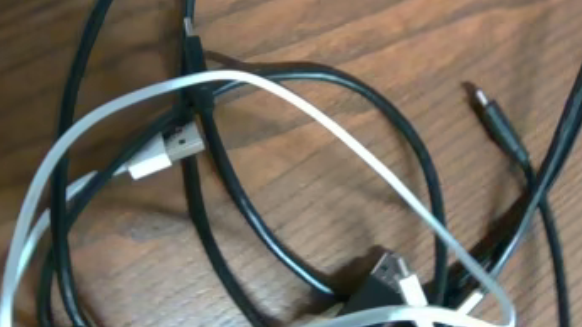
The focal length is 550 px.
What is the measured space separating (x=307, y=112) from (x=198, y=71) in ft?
0.14

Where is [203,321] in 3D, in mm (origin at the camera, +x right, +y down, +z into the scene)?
(-30, 54, 188)

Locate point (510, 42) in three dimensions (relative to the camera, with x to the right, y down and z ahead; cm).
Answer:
(9.2, -5.1, 23.3)

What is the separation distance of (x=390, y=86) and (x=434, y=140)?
2.8 centimetres

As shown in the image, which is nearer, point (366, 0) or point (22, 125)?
point (22, 125)

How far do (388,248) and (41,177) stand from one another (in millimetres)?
125

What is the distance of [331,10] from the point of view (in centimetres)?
21.2

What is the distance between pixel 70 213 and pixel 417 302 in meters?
0.12

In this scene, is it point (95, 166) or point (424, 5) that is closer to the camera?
point (95, 166)

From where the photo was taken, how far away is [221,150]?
0.19 m

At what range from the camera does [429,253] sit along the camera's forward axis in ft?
0.70

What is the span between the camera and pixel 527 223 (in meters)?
0.22

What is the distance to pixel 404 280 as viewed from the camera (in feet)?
0.61

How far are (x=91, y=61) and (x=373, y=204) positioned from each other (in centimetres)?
11.4

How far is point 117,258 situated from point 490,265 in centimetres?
14.1

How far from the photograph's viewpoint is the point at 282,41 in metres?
0.21

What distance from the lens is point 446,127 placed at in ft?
0.72

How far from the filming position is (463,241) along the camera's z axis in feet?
0.72

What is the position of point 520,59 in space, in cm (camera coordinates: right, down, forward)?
(9.6, -4.4, 23.4)

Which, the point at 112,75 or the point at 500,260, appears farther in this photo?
the point at 500,260

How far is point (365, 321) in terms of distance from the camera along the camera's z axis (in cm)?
17.9
